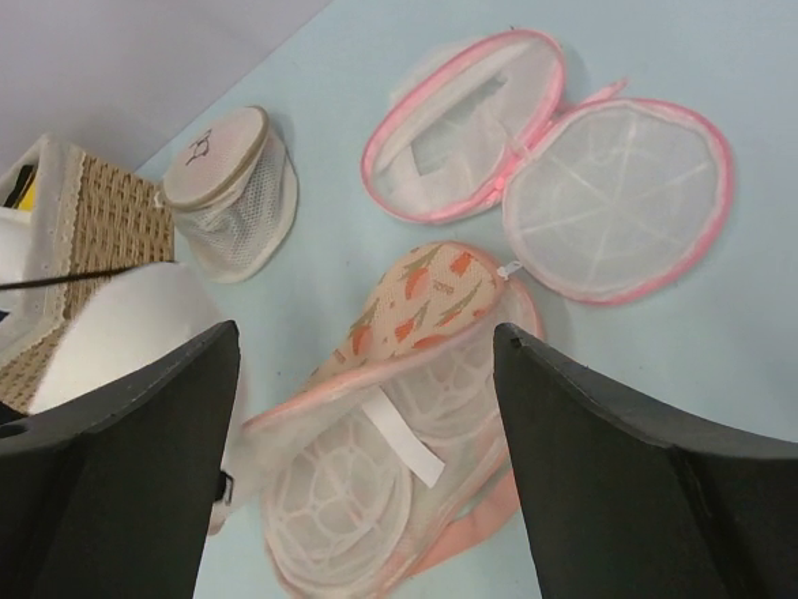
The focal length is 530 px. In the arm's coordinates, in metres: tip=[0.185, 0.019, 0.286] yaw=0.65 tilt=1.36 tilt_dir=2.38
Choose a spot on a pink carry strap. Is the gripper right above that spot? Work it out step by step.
Pink carry strap: at (496, 509)
Spot straight below the gripper: (607, 437)
Gap right in the image ≈ -0.082 m
Gap up in the image ≈ -0.044 m
Image right, in the arm's axes = (cos(yaw), sin(yaw)) = (cos(0.65), sin(0.65)) = (0.796, 0.605)
Image up, in the arm's axes = (-sin(yaw), cos(yaw)) = (-0.605, 0.796)
Move = gap right × image right + gap up × image up = -0.082 × (0.796, 0.605) + (-0.044) × (-0.605, 0.796) = (-0.039, -0.085) m
New position = tip + move = (0.185, 0.019) + (-0.039, -0.085) = (0.146, -0.066) m
Length of the move = √((-0.039)² + (-0.085)²) = 0.094 m
Lined up (within 0.02 m)? 0.094 ≥ 0.02, so no
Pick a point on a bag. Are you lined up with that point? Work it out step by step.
Bag: at (612, 187)
Spot straight below the gripper: (607, 437)
Gap right in the image ≈ 0.038 m
Gap up in the image ≈ 0.175 m
Image right, in the arm's axes = (cos(yaw), sin(yaw)) = (cos(0.65), sin(0.65)) = (0.796, 0.605)
Image up, in the arm's axes = (-sin(yaw), cos(yaw)) = (-0.605, 0.796)
Move = gap right × image right + gap up × image up = 0.038 × (0.796, 0.605) + 0.175 × (-0.605, 0.796) = (-0.076, 0.162) m
New position = tip + move = (0.185, 0.019) + (-0.076, 0.162) = (0.109, 0.181) m
Length of the move = √((-0.076)² + 0.162²) = 0.179 m
Lined up (within 0.02 m)? 0.179 ≥ 0.02, so no
